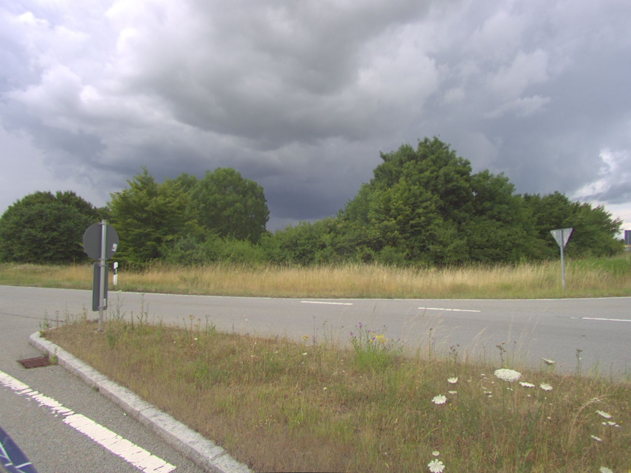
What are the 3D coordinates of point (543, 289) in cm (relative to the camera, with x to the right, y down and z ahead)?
(777, 174, 1367)

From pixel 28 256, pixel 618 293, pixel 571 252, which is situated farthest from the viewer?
pixel 28 256

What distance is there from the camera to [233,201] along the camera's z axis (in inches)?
1170

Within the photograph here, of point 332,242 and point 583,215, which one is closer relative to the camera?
point 332,242

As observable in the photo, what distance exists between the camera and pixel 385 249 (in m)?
24.2

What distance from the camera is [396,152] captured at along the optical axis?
106ft

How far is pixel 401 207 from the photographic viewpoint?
25777 mm

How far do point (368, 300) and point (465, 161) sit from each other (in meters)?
21.6

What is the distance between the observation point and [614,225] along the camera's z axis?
112ft

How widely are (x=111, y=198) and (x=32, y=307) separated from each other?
1567 cm

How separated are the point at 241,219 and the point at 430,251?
1408cm

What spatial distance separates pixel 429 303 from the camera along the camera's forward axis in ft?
35.4

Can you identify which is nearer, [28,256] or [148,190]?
[148,190]

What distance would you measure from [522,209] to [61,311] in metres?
29.3

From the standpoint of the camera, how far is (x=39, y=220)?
3533cm

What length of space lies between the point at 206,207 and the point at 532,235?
2440 centimetres

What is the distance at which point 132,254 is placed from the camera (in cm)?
2388

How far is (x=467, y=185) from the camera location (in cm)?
2728

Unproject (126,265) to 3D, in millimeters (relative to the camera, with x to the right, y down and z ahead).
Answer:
(-11294, 1664, 23164)

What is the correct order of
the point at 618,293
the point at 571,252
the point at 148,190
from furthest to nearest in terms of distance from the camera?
the point at 571,252 > the point at 148,190 > the point at 618,293

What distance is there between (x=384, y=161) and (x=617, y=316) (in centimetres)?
2550

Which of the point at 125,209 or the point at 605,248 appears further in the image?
the point at 605,248

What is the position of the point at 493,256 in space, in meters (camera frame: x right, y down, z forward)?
(11.70, 1.30, 26.28)
